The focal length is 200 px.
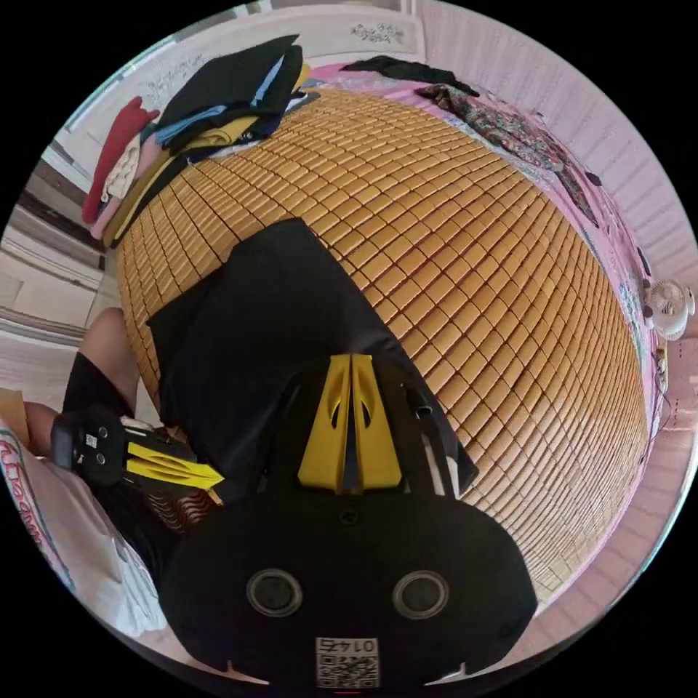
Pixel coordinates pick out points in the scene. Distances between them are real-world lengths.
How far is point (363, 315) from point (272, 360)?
102 millimetres

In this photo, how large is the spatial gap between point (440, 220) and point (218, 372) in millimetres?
328

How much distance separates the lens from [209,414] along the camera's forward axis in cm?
20.1

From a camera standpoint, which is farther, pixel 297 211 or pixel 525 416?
pixel 297 211

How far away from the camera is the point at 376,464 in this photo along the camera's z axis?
62 mm

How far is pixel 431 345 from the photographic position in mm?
203

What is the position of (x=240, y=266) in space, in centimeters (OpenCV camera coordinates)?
(-12.7, -10.7, 21.4)

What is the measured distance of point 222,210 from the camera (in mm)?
234

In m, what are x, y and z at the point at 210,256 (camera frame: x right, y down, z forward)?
(-0.187, -0.136, 0.226)

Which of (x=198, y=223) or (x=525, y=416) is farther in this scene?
(x=198, y=223)

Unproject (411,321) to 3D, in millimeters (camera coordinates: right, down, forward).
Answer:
(69, -36, 207)

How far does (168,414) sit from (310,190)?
36.0 cm

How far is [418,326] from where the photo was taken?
0.206 meters

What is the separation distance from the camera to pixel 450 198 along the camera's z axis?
8.57 inches

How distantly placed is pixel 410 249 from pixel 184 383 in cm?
31.9

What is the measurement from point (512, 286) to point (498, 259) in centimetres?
4.0

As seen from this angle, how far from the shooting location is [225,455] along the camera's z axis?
19.4cm

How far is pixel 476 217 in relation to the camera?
8.39 inches

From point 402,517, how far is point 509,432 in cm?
22.6

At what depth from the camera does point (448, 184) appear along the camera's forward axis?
221 mm
